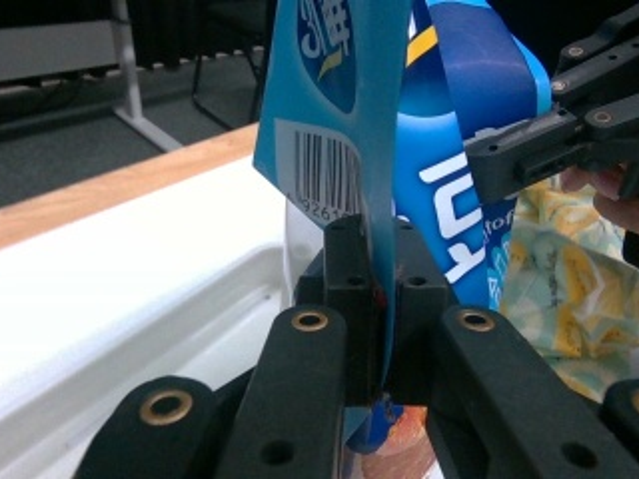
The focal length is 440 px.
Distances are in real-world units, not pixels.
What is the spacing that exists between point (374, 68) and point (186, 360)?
0.244m

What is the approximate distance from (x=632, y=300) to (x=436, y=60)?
0.736 ft

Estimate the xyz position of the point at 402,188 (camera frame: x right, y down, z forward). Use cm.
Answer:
(2.3, -1.4, 12.2)

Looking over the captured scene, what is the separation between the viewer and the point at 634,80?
163 mm

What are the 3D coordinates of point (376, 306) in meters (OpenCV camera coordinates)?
(0.011, 0.013, 0.085)

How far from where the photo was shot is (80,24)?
1.491 meters

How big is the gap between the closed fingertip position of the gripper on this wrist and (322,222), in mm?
35

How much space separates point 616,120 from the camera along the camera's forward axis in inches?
5.47

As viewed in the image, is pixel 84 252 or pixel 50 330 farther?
pixel 84 252

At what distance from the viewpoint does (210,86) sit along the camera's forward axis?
2.202 meters

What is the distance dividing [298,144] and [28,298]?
261 millimetres

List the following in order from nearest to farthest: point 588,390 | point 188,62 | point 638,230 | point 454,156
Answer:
point 454,156 → point 638,230 → point 588,390 → point 188,62

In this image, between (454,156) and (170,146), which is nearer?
(454,156)

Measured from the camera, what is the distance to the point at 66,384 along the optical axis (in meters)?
0.219

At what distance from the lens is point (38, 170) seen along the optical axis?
4.883ft

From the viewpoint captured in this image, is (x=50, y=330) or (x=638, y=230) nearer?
(x=638, y=230)

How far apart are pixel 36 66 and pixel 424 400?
1798 millimetres

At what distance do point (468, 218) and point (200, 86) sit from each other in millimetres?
2283

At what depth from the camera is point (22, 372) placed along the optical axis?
0.256 meters

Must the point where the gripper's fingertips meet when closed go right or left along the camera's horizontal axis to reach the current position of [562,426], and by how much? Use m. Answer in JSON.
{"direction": "right", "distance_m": 0.017}

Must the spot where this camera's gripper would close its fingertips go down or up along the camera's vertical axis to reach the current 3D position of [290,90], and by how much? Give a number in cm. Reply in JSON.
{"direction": "up", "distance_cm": 4.9}

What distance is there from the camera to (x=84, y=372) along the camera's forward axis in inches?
8.87

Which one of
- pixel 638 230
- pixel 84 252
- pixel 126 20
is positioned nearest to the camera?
pixel 638 230

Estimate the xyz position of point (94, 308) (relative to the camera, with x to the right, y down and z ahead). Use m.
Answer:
(-0.154, 0.047, 0.298)

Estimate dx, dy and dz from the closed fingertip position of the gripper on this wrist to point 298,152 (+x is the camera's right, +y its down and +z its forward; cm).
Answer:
(-1.8, -3.5, 2.3)

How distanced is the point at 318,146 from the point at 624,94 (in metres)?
0.130

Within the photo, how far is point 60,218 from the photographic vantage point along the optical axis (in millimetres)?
390
